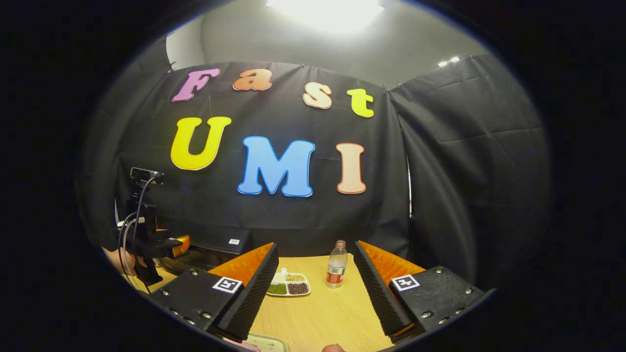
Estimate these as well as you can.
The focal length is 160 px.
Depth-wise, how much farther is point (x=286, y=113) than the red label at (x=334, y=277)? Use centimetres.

roughly 27.9 cm

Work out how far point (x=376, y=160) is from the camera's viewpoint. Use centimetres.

roughly 80.8 cm

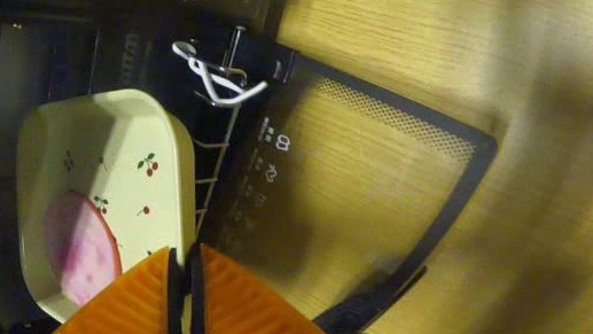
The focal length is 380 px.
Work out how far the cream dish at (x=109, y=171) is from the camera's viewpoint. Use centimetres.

roughly 15.7 cm

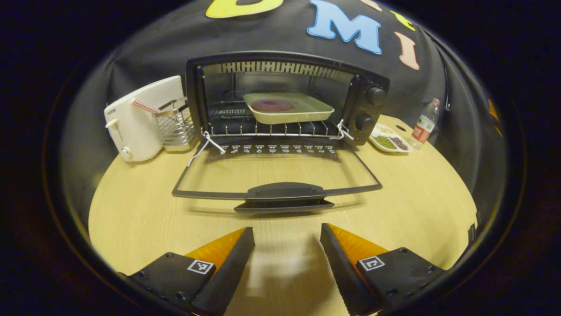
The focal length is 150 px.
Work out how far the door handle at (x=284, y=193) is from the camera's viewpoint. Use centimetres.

roughly 15.8 cm

